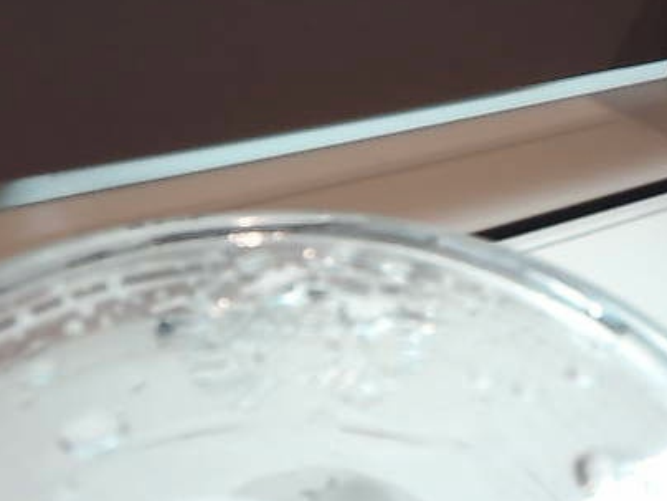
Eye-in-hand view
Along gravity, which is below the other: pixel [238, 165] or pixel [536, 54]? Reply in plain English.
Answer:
The one that's lower is pixel [238, 165].
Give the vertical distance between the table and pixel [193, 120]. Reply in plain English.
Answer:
Relative to the table, the height of pixel [193, 120] is 33 millimeters.
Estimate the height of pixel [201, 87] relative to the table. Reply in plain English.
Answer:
Relative to the table, the height of pixel [201, 87] is 53 millimeters.
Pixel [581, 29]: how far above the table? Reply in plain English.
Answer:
Pixel [581, 29] is 56 millimeters above the table.
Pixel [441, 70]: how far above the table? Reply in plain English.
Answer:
Measured up from the table, pixel [441, 70] is at 40 millimeters.
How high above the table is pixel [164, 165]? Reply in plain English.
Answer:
Relative to the table, the height of pixel [164, 165] is 0 millimeters.
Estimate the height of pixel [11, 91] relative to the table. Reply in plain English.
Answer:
Pixel [11, 91] is 65 millimeters above the table.
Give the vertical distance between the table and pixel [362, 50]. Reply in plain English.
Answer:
Pixel [362, 50] is 62 millimeters above the table.
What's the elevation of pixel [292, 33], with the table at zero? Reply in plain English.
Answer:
Pixel [292, 33] is 77 millimeters above the table.
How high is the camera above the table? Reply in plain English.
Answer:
The lens's height over the table is 226 millimeters.
